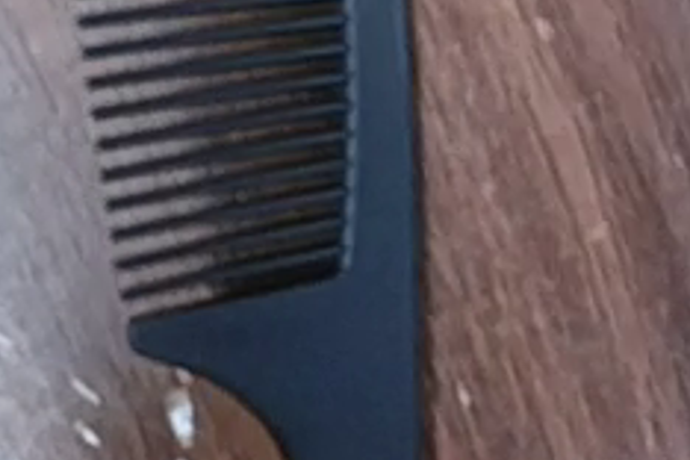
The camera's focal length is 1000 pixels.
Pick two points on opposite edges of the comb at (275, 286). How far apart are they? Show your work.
True span ≈ 2.5 cm
Edges: (128, 303), (416, 271)
Span in pixels = √((416 − 128)² + (303 − 271)²) = 290 px
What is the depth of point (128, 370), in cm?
8.6
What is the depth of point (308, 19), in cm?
8.1
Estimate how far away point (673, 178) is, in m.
0.087
